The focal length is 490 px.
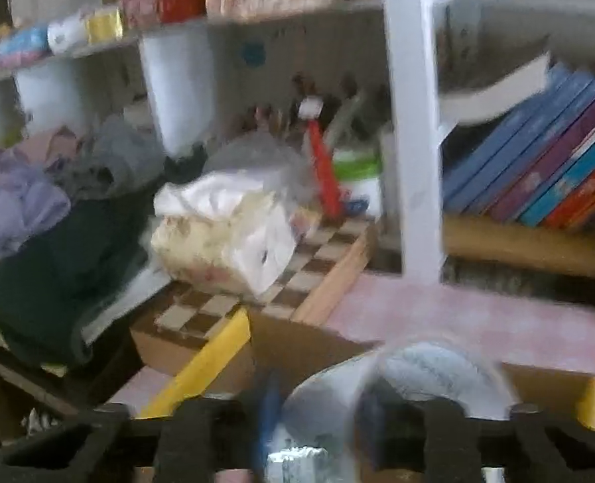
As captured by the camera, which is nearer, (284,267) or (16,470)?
(16,470)

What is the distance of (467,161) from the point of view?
1.833ft

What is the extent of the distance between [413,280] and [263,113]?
0.370m

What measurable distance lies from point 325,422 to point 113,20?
0.787 m

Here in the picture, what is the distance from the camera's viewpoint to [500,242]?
1.757 feet

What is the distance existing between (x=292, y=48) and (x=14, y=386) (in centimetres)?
71.8

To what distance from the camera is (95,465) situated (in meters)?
0.067

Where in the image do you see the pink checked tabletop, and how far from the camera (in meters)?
[565, 340], 0.426 meters

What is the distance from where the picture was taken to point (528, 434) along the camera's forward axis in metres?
0.075

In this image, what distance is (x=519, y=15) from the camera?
60.2 cm

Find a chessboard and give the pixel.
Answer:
(266,307)

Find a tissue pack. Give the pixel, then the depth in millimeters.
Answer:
(227, 241), 461 millimeters

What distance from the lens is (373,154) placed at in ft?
2.067

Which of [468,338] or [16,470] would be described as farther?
[468,338]

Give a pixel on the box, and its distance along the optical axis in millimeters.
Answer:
(207, 367), 308 millimeters

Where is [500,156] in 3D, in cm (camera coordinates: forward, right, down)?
(53.6, 23.4, -10.0)

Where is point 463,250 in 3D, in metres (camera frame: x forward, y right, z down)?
(0.544, 0.189, 0.010)

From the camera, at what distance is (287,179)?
0.604m

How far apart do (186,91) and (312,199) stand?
32.9 cm

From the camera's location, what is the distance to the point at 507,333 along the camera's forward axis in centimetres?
45.3

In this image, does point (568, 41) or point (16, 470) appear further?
point (568, 41)
